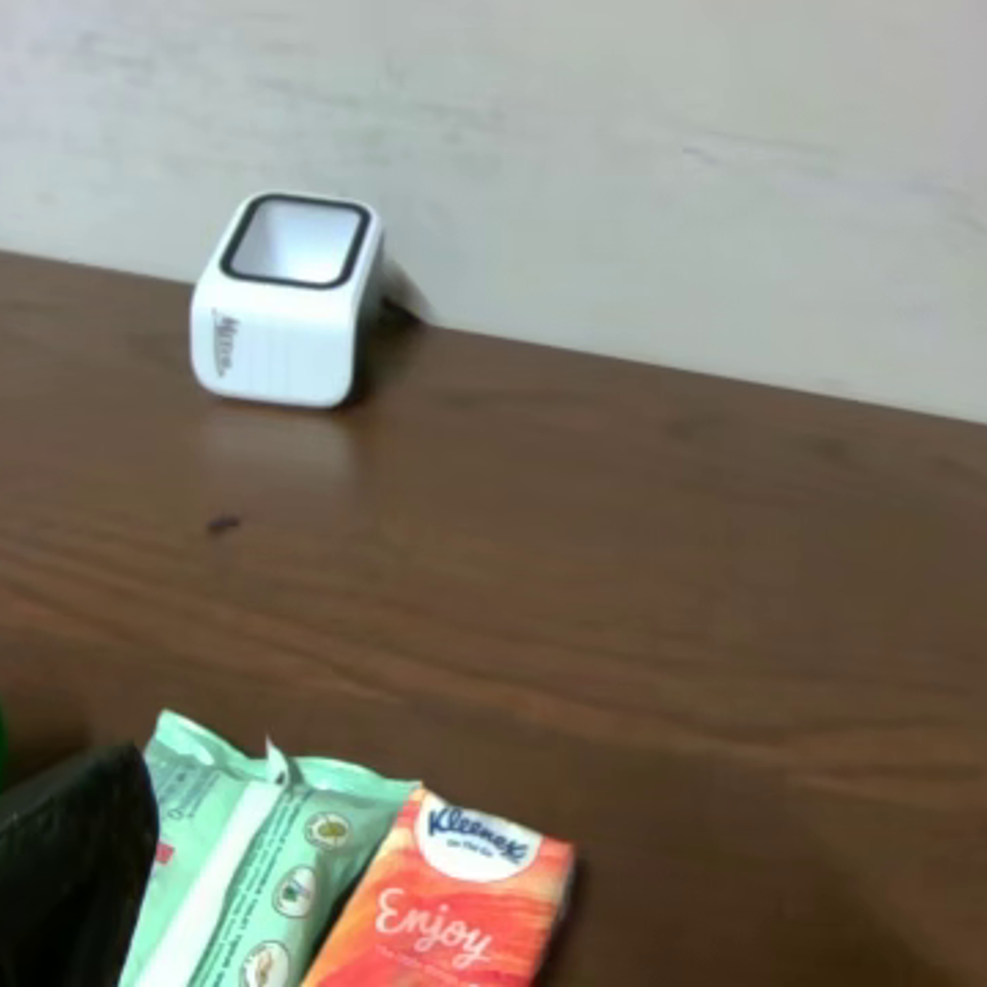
Should the green pack at [275, 821] go left or right, in this view, to end up in line with the gripper? Return JSON.
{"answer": "right"}
In the photo, which way is toward the green pack at [275, 821] for the gripper, vertically speaking? Return JSON.
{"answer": "down"}
